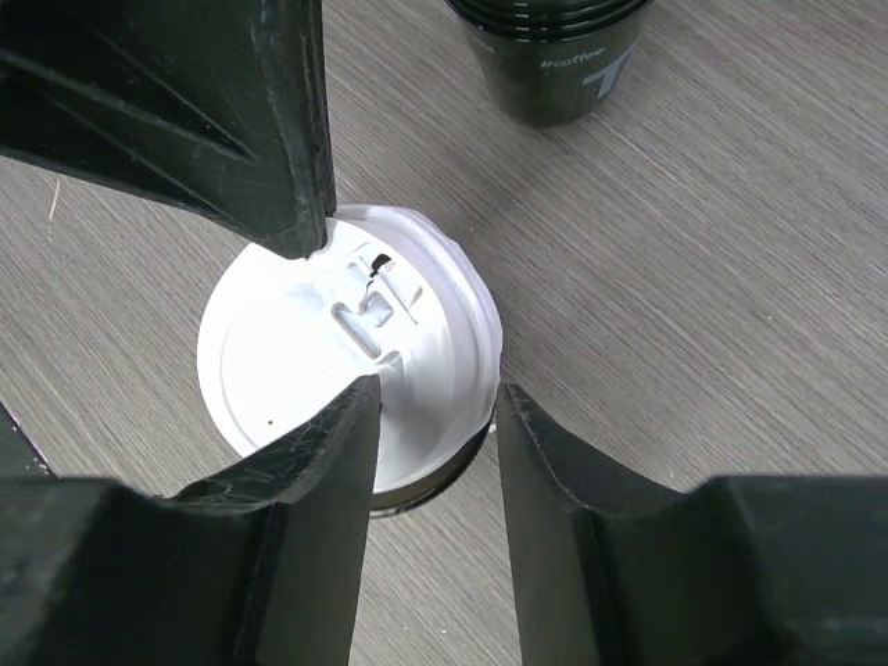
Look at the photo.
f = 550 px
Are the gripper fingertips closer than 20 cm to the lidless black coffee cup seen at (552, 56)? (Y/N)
Y
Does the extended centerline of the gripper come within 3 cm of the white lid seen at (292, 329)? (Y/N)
N
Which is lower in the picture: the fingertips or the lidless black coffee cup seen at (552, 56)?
the fingertips
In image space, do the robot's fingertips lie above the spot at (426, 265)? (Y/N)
N
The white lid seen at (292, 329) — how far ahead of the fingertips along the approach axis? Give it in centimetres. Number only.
1.9
